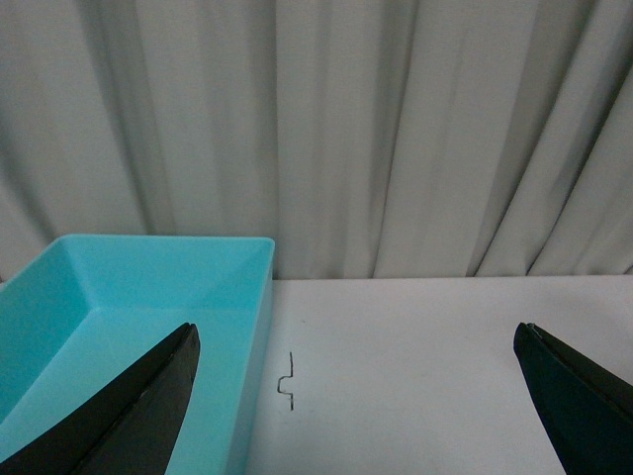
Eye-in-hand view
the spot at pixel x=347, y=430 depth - 35.1 cm.
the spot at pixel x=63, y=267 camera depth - 42.4 cm.
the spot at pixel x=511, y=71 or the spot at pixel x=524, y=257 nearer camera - The spot at pixel x=511, y=71.
